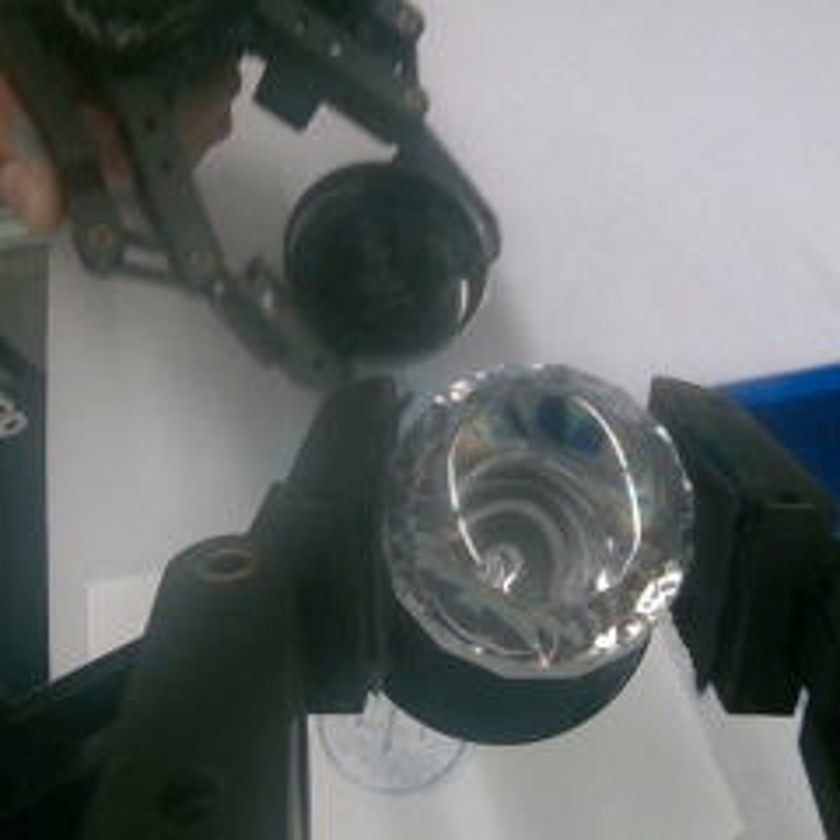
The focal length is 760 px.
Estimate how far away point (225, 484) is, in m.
0.229
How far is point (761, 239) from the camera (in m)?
0.302
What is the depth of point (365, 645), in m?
0.078
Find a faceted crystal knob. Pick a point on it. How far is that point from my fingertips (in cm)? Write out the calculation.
Where the fingertips would meet: pixel (520, 464), depth ≈ 11.2 cm
Faceted crystal knob: pixel (540, 498), depth ≈ 8.6 cm
Forward = object depth − fingertip depth = 8.6 − 11.2 = -2.6 cm
Right of the fingertips ≈ 0.0 cm
Down from the fingertips ≈ 0.2 cm
Distance = √(forward² + right² + down²) = √((-2.6)² + 0.0² + 0.2²) = 2.6 cm
